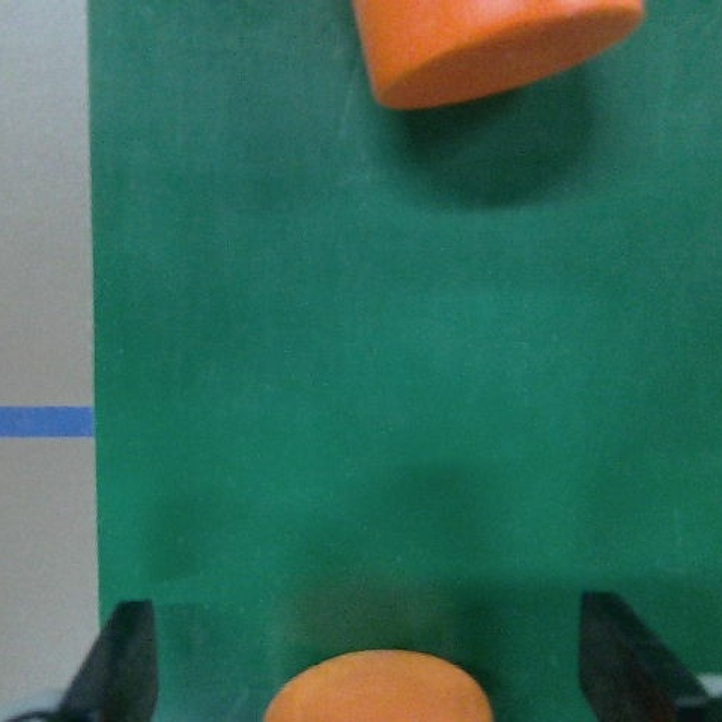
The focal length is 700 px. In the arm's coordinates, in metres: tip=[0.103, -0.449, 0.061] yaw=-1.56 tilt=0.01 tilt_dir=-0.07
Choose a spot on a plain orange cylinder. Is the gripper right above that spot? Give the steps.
Plain orange cylinder: at (433, 51)
Spot straight below the gripper: (362, 612)
Error right in the picture ≈ 0.011 m
Error up in the picture ≈ 0.113 m
Picture right, in the arm's axes = (cos(yaw), sin(yaw)) = (cos(-1.56), sin(-1.56)) = (0.011, -1.000)
Picture up, in the arm's axes = (-sin(yaw), cos(yaw)) = (1.000, 0.011)
Move = error right × picture right + error up × picture up = 0.011 × (0.011, -1.000) + 0.113 × (1.000, 0.011) = (0.113, -0.010) m
New position = tip + move = (0.103, -0.449) + (0.113, -0.010) = (0.216, -0.459) m
Length of the move = √(0.113² + (-0.010)²) = 0.113 m
Lined up (within 0.02 m)? 0.113 ≥ 0.02, so no
